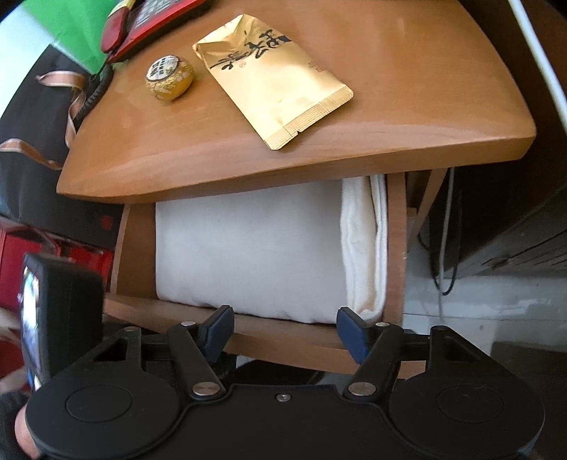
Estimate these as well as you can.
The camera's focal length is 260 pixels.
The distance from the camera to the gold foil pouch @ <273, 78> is 12.8 centimetres.
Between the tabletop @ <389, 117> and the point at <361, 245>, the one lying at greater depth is the point at <361, 245>.
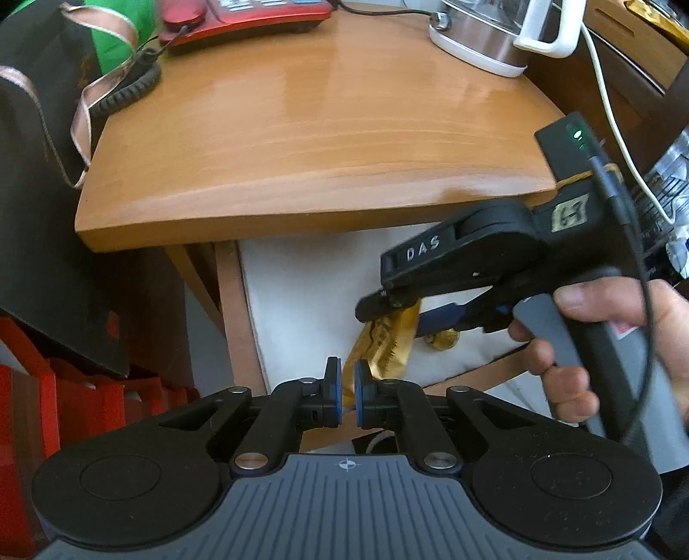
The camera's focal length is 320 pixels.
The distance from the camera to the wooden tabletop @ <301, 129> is 18.3 centimetres.
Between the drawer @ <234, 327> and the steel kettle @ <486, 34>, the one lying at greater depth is the steel kettle.
